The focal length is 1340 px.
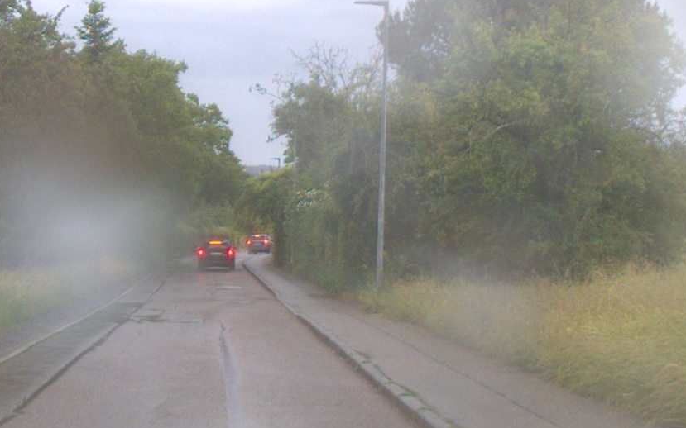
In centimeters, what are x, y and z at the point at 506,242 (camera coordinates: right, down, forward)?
(346, 58, 2864)

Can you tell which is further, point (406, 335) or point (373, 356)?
point (406, 335)

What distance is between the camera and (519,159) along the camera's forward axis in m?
27.2

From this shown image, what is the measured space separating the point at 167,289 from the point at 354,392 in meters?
30.1

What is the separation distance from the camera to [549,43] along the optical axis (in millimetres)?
25921

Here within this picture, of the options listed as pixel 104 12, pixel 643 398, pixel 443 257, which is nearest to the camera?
pixel 643 398

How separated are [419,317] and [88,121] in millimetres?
27438

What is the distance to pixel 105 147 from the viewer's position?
50844 mm

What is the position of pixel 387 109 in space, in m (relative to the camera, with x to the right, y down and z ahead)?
(1.13, -2.57, 34.73)

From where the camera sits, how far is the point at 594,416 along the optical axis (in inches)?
449

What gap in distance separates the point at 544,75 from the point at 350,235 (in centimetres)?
1216

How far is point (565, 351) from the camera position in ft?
40.8

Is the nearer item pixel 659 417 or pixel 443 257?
pixel 659 417

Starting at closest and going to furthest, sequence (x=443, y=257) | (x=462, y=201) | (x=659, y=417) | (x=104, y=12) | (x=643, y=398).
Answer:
(x=659, y=417) < (x=643, y=398) < (x=462, y=201) < (x=443, y=257) < (x=104, y=12)

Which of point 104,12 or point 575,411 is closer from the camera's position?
point 575,411

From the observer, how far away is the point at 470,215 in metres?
29.5

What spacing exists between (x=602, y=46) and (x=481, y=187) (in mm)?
3885

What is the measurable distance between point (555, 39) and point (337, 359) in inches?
445

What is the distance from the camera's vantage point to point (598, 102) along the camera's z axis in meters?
25.8

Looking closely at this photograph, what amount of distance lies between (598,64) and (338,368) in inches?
437

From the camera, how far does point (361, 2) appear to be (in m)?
28.1

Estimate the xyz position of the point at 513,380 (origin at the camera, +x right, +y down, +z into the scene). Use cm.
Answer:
(177, 167, 1410)

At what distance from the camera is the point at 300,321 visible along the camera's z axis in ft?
86.0
